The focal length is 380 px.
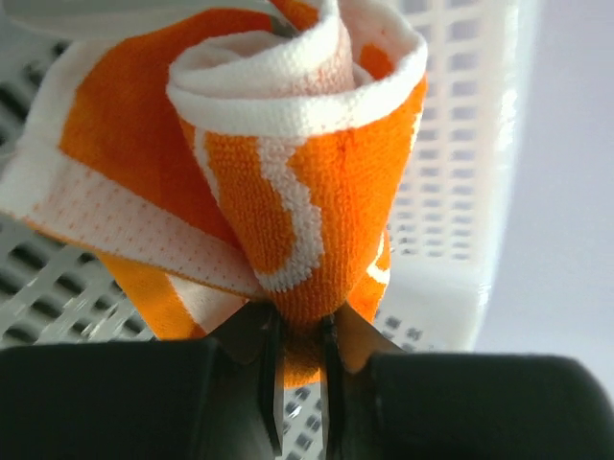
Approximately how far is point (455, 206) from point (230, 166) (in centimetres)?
13.0

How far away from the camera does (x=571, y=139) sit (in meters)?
0.196

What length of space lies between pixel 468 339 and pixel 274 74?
203mm

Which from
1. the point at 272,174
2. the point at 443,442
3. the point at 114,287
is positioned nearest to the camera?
the point at 443,442

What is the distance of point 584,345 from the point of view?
0.369m

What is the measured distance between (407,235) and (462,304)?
0.056 meters

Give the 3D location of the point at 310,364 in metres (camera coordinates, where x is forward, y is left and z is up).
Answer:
(0.113, -0.001, -0.040)

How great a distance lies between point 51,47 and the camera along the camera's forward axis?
0.313ft

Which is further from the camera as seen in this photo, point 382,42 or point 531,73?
point 531,73

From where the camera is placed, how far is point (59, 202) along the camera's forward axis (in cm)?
9.1

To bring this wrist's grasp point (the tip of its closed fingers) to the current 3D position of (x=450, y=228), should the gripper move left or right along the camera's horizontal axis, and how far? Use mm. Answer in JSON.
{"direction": "right", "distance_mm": 74}

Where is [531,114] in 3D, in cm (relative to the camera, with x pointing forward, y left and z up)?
(19.6, -11.8, 6.3)

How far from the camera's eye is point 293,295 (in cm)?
9.6

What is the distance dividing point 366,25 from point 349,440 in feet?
0.305

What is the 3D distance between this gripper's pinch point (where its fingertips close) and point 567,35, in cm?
15.3

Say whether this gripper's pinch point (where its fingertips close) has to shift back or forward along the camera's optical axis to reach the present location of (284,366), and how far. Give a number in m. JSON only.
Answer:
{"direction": "back", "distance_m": 0.038}

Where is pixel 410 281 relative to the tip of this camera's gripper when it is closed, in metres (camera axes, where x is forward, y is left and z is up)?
(0.073, -0.062, -0.009)

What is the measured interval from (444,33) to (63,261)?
0.141 m

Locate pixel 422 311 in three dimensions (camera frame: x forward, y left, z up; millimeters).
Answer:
(222, -68, -47)

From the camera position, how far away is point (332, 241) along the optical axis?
0.292 ft

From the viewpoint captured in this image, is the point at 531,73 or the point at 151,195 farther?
the point at 531,73

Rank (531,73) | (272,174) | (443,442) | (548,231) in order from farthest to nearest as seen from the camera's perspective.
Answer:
1. (548,231)
2. (531,73)
3. (272,174)
4. (443,442)

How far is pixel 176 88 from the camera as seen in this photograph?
0.257 feet

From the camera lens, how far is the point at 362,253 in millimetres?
96

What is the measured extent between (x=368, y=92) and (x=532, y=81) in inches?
6.00

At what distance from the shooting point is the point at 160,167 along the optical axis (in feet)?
0.342

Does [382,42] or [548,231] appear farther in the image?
[548,231]
